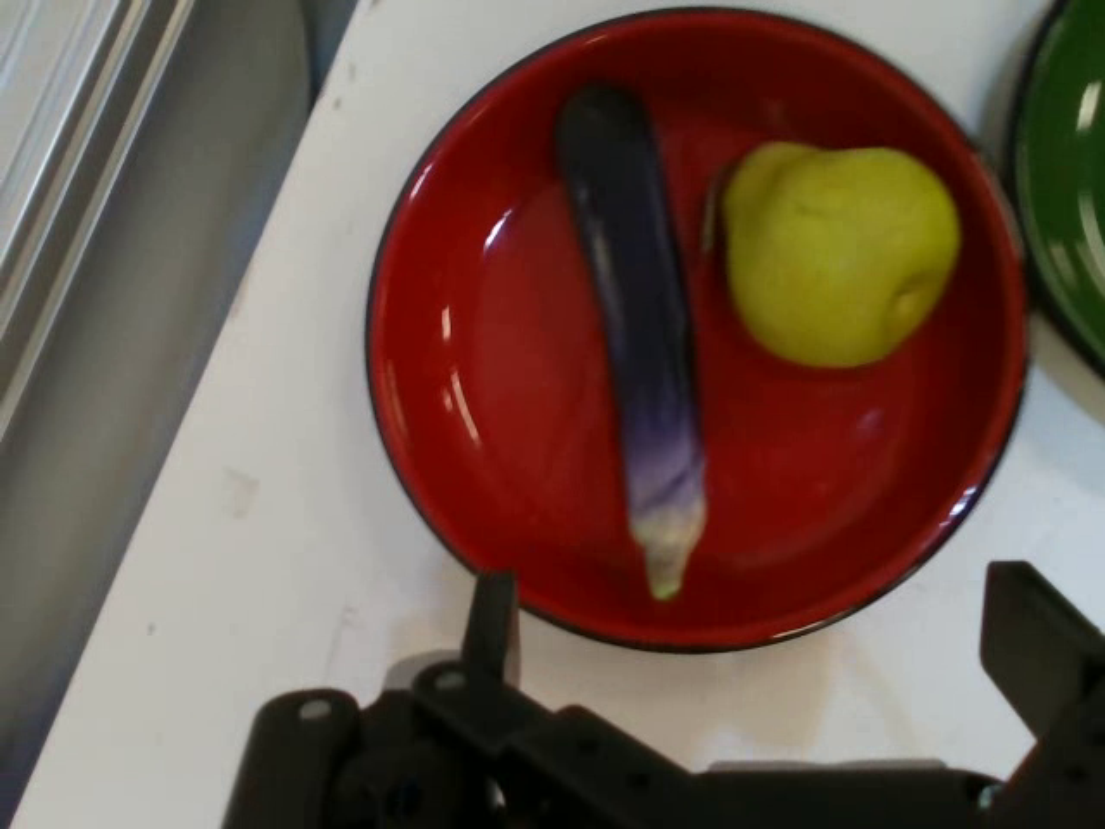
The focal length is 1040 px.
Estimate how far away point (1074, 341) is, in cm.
36.9
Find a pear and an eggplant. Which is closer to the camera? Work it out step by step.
Pear: pixel (839, 251), depth ~ 33.9 cm
Eggplant: pixel (636, 327), depth ~ 38.5 cm
Depths: 33.9 < 38.5
Closer: pear
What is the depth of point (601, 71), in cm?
41.4
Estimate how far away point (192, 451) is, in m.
0.46
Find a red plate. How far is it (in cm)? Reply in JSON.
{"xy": [499, 396], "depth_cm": 43.0}
